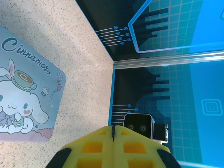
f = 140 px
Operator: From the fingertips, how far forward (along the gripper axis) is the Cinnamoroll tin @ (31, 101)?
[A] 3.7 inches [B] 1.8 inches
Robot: [A] 3.7 inches
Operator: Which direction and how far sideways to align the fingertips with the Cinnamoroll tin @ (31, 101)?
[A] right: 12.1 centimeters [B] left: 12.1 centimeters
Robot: [B] left: 12.1 centimeters
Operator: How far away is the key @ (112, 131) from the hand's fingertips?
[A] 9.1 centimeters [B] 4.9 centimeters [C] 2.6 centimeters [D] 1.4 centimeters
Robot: [D] 1.4 centimeters
